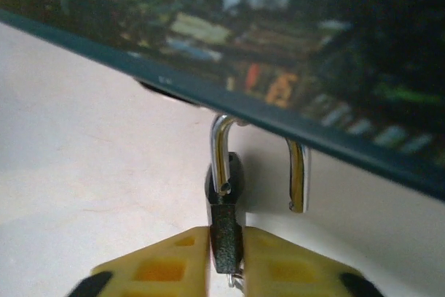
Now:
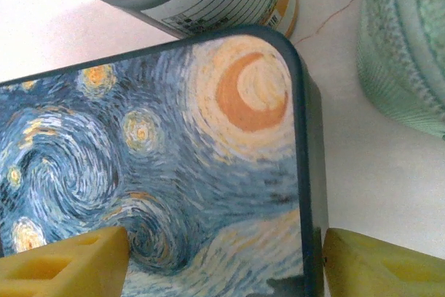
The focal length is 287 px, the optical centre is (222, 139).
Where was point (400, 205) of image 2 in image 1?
out of view
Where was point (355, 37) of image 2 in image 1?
out of view
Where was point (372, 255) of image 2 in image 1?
on the gripper
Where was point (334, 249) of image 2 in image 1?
on the gripper
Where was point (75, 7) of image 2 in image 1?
out of view
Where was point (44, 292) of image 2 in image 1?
on the gripper
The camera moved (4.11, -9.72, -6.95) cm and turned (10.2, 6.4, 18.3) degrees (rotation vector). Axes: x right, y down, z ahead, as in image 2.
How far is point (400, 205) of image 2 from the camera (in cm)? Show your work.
Match in image 1: out of view, so can't triangulate
Depth by eye ~ 12.5 cm
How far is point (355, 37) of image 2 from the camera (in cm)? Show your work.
Match in image 1: out of view, so can't triangulate
Depth by eye ~ 12.8 cm
